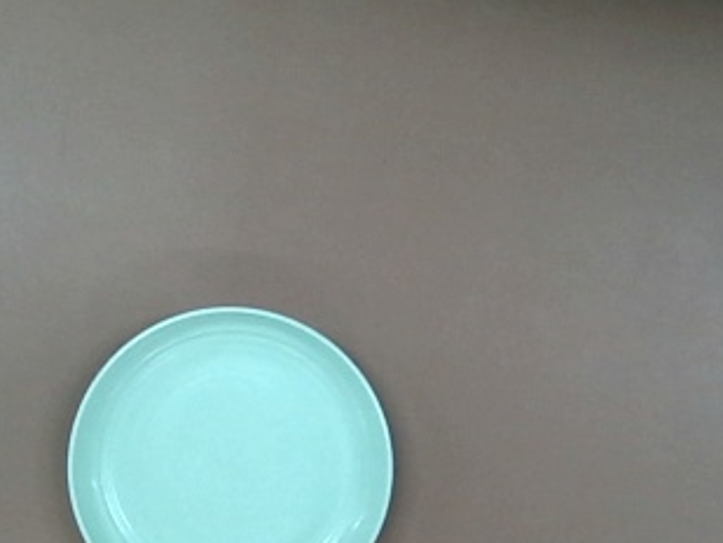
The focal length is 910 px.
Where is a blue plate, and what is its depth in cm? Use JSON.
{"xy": [232, 466], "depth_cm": 57.6}
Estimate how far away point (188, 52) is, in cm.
56.2
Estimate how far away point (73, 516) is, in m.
0.581
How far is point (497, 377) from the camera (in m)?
0.581
